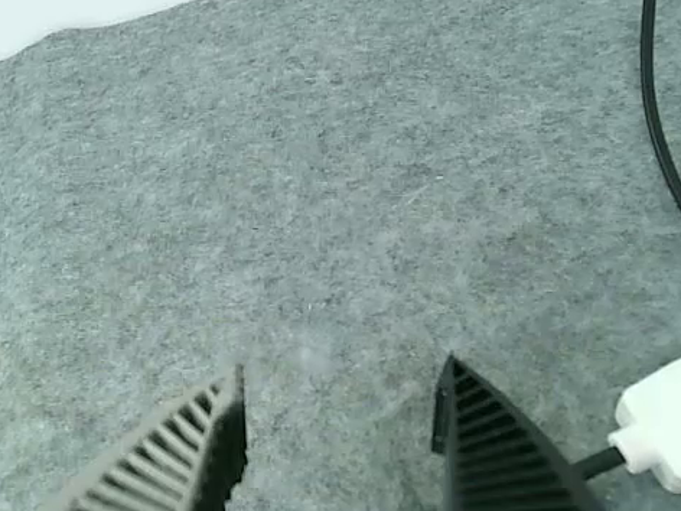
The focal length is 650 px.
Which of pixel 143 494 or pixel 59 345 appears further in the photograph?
pixel 59 345

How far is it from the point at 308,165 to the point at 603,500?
0.16m

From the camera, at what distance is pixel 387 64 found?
0.30 m

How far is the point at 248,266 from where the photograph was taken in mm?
248

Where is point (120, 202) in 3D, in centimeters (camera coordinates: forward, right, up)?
(28.0, -9.6, 2.3)

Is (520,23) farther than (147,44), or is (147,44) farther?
(147,44)

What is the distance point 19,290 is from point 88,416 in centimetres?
7.2

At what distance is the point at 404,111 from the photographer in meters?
0.28

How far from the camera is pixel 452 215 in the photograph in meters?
0.24

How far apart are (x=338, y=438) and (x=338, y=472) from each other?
1.1 centimetres

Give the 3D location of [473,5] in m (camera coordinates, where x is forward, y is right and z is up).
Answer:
(0.314, 0.063, 0.118)

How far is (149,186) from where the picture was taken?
0.928ft

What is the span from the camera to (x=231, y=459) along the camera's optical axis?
0.354ft

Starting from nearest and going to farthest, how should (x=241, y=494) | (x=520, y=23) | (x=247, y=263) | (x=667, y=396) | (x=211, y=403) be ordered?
(x=211, y=403) → (x=667, y=396) → (x=241, y=494) → (x=247, y=263) → (x=520, y=23)

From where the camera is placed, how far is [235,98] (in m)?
0.31

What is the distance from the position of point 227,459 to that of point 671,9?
0.28 metres

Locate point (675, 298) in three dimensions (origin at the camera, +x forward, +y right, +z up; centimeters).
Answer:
(21.2, 10.6, -1.4)

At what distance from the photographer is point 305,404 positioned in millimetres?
211

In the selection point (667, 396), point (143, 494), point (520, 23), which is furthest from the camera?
point (520, 23)

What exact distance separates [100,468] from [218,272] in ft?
0.53

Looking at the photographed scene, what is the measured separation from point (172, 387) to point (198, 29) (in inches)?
8.06

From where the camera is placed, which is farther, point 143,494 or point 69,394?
point 69,394

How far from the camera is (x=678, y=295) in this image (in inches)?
8.36
